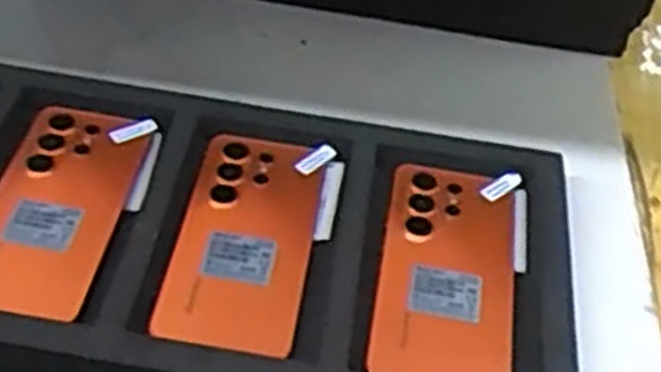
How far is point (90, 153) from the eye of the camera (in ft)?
2.013

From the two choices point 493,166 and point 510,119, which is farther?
point 510,119

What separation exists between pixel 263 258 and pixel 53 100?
0.625 ft

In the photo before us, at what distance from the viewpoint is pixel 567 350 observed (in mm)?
521

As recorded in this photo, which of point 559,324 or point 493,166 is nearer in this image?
point 559,324

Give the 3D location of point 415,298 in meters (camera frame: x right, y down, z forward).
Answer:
(0.048, 0.063, 0.552)

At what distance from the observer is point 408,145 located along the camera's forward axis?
0.632 m

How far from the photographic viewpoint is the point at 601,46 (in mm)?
775

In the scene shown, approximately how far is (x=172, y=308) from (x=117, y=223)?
0.078 m

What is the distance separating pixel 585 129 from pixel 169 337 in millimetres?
355

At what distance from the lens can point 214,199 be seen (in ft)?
1.951

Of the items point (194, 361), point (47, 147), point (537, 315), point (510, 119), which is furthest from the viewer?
point (510, 119)

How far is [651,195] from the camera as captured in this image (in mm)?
674

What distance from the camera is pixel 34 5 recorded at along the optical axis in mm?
789

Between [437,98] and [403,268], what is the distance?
195 mm

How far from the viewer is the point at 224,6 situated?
2.586ft

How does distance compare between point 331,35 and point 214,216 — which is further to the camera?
point 331,35

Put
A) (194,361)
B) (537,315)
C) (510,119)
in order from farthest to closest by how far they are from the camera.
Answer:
(510,119)
(537,315)
(194,361)

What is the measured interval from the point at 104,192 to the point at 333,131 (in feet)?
0.497

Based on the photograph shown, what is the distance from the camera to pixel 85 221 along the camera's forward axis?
572 millimetres

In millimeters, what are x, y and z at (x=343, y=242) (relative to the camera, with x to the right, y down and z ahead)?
(8, 34, 589)

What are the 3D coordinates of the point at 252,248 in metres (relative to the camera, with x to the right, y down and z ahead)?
(-0.045, 0.036, 0.569)

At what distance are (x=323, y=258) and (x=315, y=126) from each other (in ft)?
0.335
